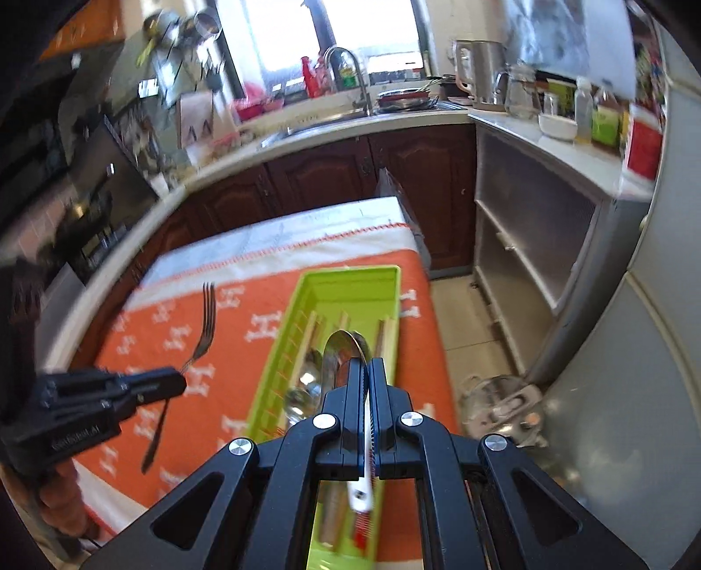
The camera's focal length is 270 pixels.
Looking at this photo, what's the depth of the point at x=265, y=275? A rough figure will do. 44 centimetres.
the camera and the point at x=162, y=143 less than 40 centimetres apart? No.
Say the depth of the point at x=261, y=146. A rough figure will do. 94 centimetres.
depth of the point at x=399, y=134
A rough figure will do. 85 centimetres.
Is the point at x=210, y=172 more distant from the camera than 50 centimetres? Yes.
